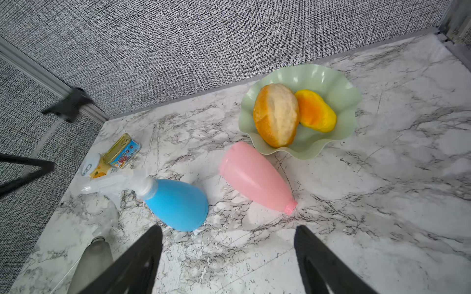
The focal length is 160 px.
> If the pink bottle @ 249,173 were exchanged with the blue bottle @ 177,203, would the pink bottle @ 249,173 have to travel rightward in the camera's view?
no
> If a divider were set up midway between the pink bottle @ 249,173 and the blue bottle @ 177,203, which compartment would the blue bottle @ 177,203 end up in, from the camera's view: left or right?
left
